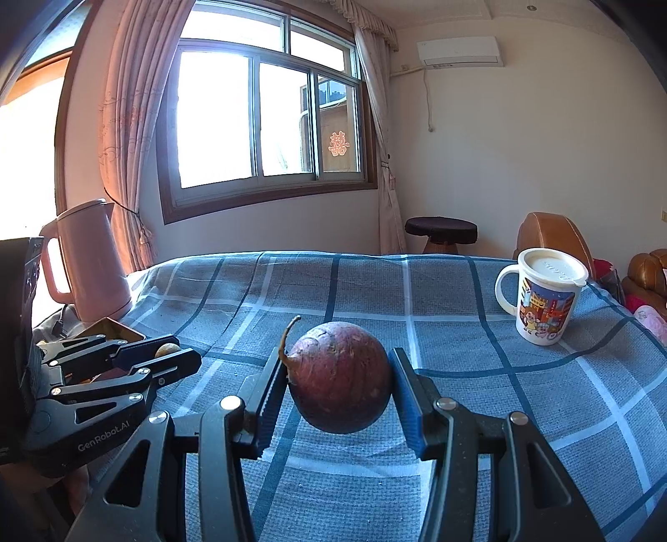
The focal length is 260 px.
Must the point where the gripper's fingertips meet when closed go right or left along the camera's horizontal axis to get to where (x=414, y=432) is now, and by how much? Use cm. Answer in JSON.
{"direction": "right", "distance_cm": 2.4}

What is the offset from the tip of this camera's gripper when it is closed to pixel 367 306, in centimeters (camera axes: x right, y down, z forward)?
(4.1, -1.0, 21.1)

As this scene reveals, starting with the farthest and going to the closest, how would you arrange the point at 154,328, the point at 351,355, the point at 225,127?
the point at 225,127, the point at 154,328, the point at 351,355

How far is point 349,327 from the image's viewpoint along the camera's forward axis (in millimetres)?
108

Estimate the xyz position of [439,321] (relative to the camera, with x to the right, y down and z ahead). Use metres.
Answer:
(0.133, 0.044, 0.309)

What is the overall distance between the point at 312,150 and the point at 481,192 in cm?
148.7

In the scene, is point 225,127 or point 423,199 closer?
point 225,127

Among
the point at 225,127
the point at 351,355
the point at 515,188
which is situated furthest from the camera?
the point at 515,188

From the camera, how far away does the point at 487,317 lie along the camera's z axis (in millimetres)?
302

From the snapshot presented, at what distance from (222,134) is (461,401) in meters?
1.56

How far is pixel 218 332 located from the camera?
31.3 centimetres

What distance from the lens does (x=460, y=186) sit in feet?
6.59

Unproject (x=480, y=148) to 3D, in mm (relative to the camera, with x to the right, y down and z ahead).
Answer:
(1267, -1220, 1745)

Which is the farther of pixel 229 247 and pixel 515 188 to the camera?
pixel 515 188

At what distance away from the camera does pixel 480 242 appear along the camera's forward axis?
206.0 cm

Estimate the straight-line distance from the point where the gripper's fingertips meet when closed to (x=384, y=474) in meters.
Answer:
0.10

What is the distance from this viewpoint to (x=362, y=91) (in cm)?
182.2

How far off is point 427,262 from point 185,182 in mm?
1270

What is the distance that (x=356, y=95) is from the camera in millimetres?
1824

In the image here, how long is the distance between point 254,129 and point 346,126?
102.2cm

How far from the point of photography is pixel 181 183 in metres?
1.06

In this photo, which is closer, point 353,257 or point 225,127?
point 353,257

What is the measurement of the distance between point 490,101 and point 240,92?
2011mm

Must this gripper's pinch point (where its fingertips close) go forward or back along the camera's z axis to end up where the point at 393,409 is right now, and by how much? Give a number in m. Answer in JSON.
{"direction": "forward", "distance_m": 0.063}

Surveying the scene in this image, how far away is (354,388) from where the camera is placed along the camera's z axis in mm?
89

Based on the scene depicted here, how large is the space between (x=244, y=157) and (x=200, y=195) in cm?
38.9

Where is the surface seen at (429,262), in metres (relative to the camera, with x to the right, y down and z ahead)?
(0.135, -0.035, 0.355)
